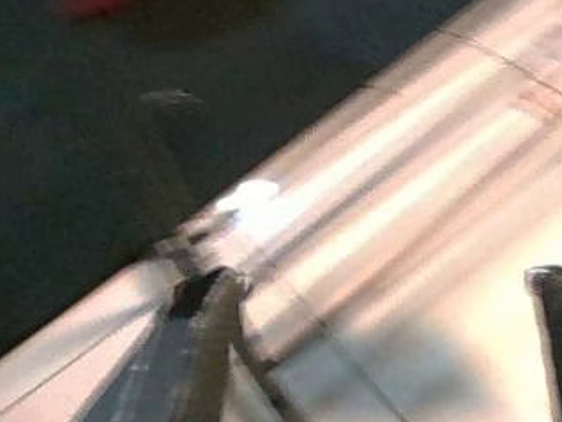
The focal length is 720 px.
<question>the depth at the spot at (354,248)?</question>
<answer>103.7 centimeters</answer>
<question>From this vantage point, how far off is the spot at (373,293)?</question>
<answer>98.9 centimeters</answer>
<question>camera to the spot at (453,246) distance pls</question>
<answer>100.2 centimeters</answer>
